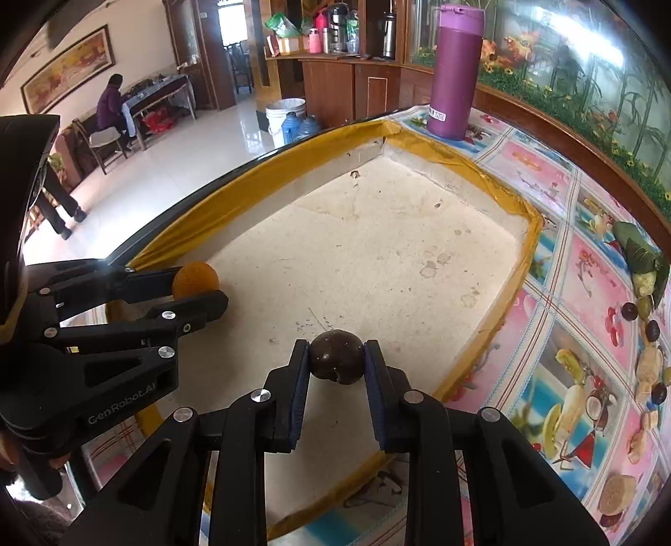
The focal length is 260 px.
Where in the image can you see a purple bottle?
[454,71]

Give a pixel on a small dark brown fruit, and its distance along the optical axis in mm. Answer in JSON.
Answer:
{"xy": [336, 356], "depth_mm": 108}

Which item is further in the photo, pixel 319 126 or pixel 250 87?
pixel 250 87

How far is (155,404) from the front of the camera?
0.125 meters

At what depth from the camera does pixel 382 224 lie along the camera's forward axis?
0.665 feet

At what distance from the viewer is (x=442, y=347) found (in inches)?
5.66

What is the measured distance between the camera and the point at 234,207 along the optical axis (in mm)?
182

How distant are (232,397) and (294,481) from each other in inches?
2.36

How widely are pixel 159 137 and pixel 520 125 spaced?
3.766 m

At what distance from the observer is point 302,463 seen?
111mm

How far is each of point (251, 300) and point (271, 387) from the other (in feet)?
0.313

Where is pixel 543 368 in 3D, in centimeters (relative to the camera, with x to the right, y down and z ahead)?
(14.8, 6.2, 12.9)

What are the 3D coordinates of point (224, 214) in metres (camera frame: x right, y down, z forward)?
(-0.083, -0.050, 0.180)

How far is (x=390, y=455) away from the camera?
0.088m

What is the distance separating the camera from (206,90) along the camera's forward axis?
98.30 inches

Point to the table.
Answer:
[587,269]

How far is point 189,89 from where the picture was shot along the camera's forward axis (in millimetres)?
2292

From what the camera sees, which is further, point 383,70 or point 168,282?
point 383,70

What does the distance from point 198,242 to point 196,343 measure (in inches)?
2.94

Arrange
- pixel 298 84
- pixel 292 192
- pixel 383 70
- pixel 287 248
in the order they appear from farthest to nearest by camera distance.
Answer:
pixel 298 84 > pixel 383 70 > pixel 292 192 > pixel 287 248
